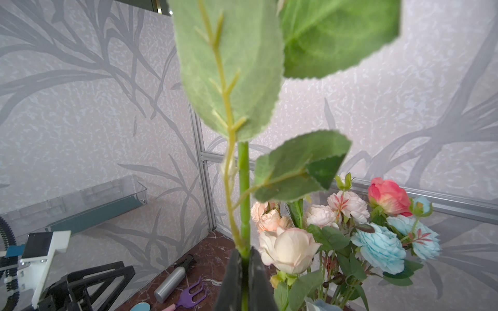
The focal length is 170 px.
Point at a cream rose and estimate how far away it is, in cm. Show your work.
Location: (289, 247)
Endpoints: (259, 237), (312, 258)
Size in pixels = √((312 − 259)² + (258 − 237)²) = 57 px
True size ≈ 7.1 cm
Distance = focal length × true size / size in pixels = 170 × 7.1 / 57 = 21.2 cm
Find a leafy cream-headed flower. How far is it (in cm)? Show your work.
Location: (345, 202)
Endpoints: (344, 215), (355, 193)
Size in pixels = √((355 − 344)² + (215 − 193)²) = 25 px
True size ≈ 4.5 cm
Distance = focal length × true size / size in pixels = 170 × 4.5 / 25 = 30.6 cm
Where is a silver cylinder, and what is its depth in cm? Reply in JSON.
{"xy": [166, 287], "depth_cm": 62.1}
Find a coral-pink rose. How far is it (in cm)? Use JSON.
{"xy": [386, 192], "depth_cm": 33.6}
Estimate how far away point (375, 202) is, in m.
0.349
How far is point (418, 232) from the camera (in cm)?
29.1
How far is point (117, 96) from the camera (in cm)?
59.8
